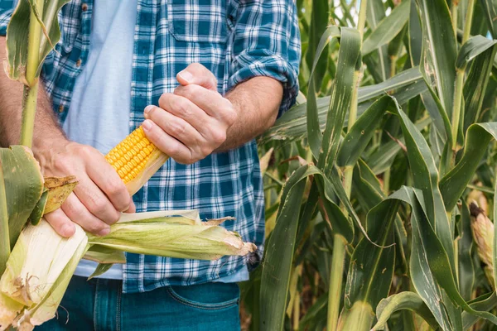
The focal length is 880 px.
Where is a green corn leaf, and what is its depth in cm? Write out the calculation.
Location: (427, 181)
Edge pixels: (397, 105), (453, 271)
Apparent size = sqrt((453 - 397)^2 + (271 - 105)^2) = 175 px
Physical size ≈ 31.3 cm
Distance = focal length * physical size / apparent size = 880 * 31.3 / 175 = 157.4 cm
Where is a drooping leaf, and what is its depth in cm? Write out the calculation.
Location: (298, 112)
Edge pixels: (260, 139), (422, 79)
Apparent size = sqrt((422 - 260)^2 + (139 - 79)^2) = 173 px
Physical size ≈ 35.1 cm
Distance = focal length * physical size / apparent size = 880 * 35.1 / 173 = 178.5 cm
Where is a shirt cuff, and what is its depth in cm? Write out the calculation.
Location: (267, 69)
Edge pixels: (235, 58), (297, 88)
Apparent size = sqrt((297 - 235)^2 + (88 - 58)^2) = 69 px
Physical size ≈ 13.3 cm
Distance = focal length * physical size / apparent size = 880 * 13.3 / 69 = 169.6 cm
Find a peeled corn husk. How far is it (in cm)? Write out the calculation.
Location: (483, 239)
Edge pixels: (475, 203), (494, 288)
Apparent size = sqrt((494 - 475)^2 + (288 - 203)^2) = 87 px
Physical size ≈ 17.6 cm
Distance = focal length * physical size / apparent size = 880 * 17.6 / 87 = 178.0 cm
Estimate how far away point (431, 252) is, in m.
1.56
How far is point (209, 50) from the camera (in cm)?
171.9
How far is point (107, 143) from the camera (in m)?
1.68
